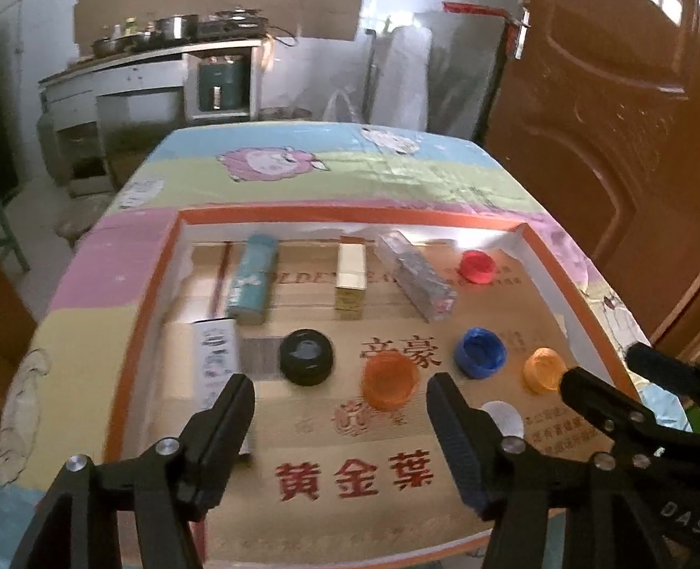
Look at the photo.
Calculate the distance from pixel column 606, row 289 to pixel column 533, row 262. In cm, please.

12.2 centimetres.

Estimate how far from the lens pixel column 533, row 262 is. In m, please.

0.265 metres.

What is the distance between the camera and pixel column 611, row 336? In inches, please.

9.2 inches.

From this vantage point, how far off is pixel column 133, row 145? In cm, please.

146.6 centimetres.

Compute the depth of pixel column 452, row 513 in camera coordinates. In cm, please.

12.9 centimetres.

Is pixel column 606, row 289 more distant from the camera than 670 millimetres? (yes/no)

No.

